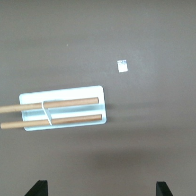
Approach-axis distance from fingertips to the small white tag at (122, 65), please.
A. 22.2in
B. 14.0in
B. 14.0in
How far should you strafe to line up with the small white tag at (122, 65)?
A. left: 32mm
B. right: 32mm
B. right: 32mm
